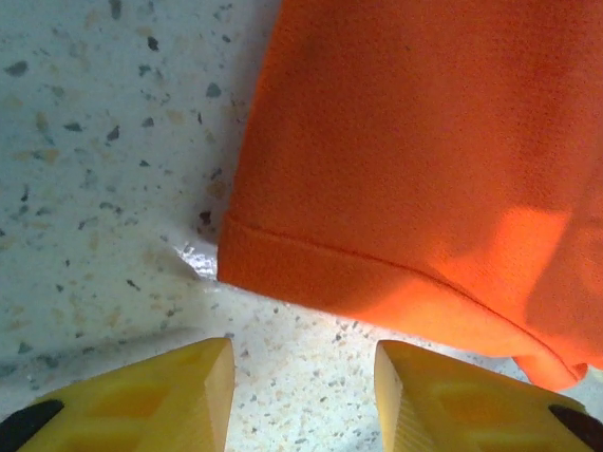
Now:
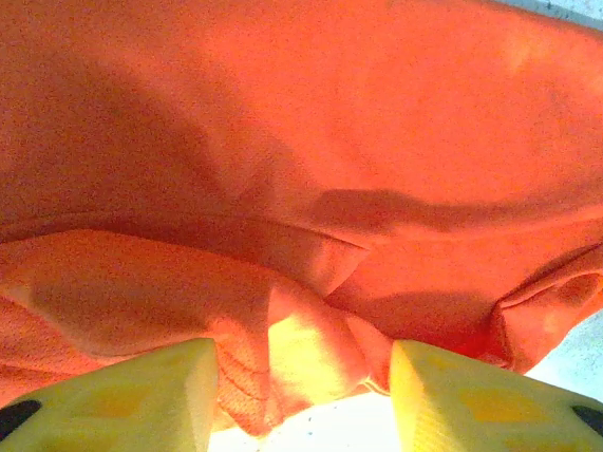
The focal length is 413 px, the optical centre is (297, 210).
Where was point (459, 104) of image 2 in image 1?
out of view
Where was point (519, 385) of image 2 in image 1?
on the gripper
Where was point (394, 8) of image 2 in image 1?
out of view
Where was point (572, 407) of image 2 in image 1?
on the gripper
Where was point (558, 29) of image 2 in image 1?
out of view
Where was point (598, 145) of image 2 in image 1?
out of view
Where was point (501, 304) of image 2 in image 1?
out of view
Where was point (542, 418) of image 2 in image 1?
on the gripper
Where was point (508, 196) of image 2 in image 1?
out of view
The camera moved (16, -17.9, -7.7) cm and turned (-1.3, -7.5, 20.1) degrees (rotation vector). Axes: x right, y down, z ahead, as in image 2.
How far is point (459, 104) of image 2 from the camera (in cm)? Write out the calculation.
Same point in image 1: out of view, so can't triangulate
Depth by eye: about 22.0 cm
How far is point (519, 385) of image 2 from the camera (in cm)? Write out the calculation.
Same point in image 1: it moves with the camera, so can't triangulate
Depth by eye: about 6.9 cm
